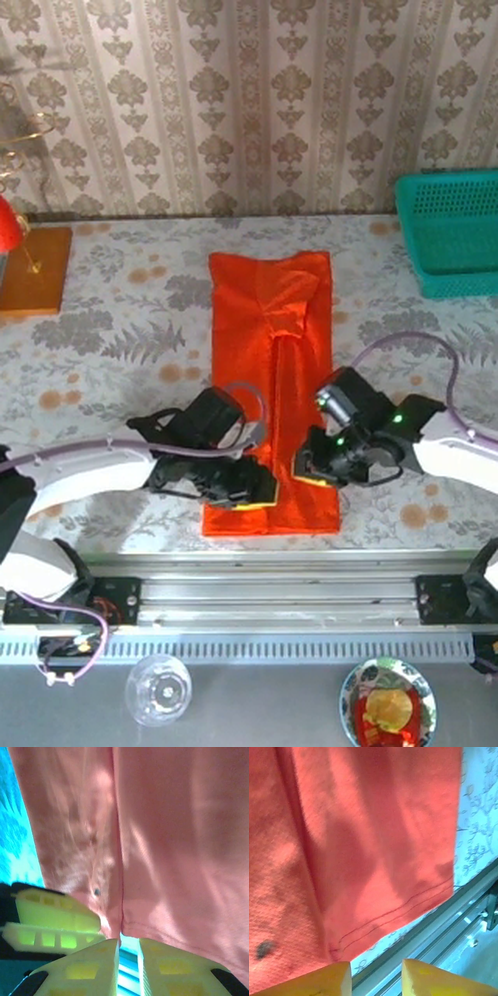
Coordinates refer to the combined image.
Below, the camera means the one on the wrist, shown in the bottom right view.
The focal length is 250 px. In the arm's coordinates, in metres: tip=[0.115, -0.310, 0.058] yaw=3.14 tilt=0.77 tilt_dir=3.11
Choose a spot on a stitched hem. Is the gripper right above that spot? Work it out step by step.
Stitched hem: pixel (389, 914)
Going straight down, the gripper lands at: (329, 934)
Gap right in the picture ≈ 0.045 m
Gap up in the picture ≈ -0.012 m, after correcting for the viewing angle (in raw pixels, the point is above the landing spot)
Picture right, in the arm's axes = (cos(yaw), sin(yaw)) = (cos(3.14), sin(3.14)) = (-1.000, 0.002)
Picture up, in the arm's axes = (-sin(yaw), cos(yaw)) = (-0.002, -1.000)
Move = gap right * picture right + gap up * picture up = 0.045 * (-1.000, 0.002) + (-0.012) * (-0.002, -1.000) = (-0.045, 0.012) m
New position = tip + move = (0.115, -0.310) + (-0.045, 0.012) = (0.070, -0.298) m
Distance to move = sqrt((-0.045)^2 + 0.012^2) = 0.047 m
Lined up (within 0.02 m)? 0.047 >= 0.02, so no
